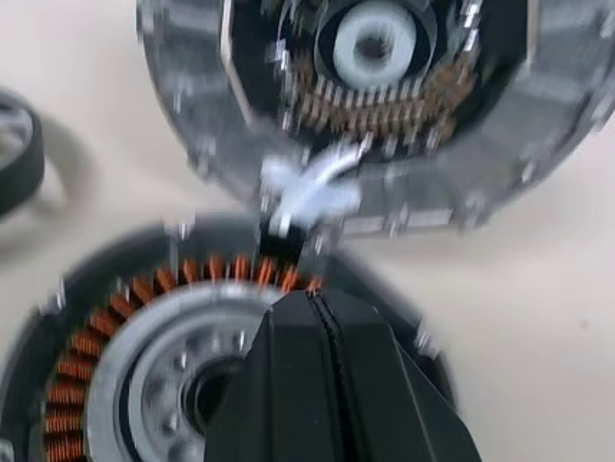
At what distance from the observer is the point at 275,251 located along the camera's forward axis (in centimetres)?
14.2

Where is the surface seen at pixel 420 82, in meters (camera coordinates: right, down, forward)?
(0.023, -0.030, 0.120)

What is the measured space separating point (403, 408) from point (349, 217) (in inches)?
2.93

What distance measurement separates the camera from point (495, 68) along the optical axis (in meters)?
0.118

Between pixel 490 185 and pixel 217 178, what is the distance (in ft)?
0.201

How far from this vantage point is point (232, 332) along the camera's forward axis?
0.125 meters

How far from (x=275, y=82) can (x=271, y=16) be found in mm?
14

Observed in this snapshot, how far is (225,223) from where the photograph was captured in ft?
0.458

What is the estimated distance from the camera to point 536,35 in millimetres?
111

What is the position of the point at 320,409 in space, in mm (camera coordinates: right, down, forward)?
(1, 20, 64)

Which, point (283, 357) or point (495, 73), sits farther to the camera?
point (495, 73)

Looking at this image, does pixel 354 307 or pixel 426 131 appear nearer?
pixel 354 307

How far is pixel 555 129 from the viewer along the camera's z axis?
0.121 meters

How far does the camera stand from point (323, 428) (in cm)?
6.1

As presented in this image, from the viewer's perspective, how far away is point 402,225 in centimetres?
13.7

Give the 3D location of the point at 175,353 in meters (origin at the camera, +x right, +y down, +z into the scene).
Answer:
(-0.029, 0.026, 0.119)

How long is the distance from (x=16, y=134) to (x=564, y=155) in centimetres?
14.4

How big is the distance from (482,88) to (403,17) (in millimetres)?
22

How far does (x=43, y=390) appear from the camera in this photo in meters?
0.112
